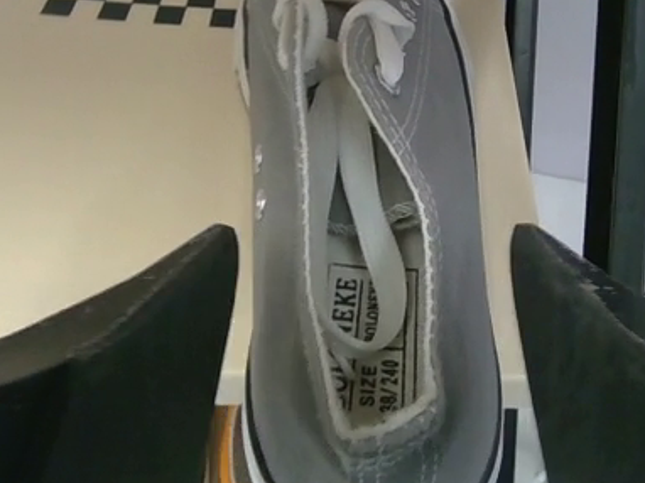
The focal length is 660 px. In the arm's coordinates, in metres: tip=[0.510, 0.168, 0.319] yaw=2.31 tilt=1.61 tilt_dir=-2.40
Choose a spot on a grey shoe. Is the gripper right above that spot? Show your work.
Grey shoe: pixel (373, 407)
Where the gripper would land: (367, 314)
Gap right in the picture ≈ 0.002 m
Gap up in the picture ≈ -0.023 m
Picture right, in the arm's axes = (cos(yaw), sin(yaw)) = (cos(2.31), sin(2.31)) = (-0.674, 0.739)
Picture up, in the arm's axes = (-sin(yaw), cos(yaw)) = (-0.739, -0.674)
Move = gap right × picture right + gap up × picture up = 0.002 × (-0.674, 0.739) + (-0.023) × (-0.739, -0.674) = (0.016, 0.017) m
New position = tip + move = (0.510, 0.168) + (0.016, 0.017) = (0.526, 0.185) m
Length of the move = √(0.016² + 0.017²) = 0.023 m
Lined up (within 0.02 m)? 0.023 ≥ 0.02, so no
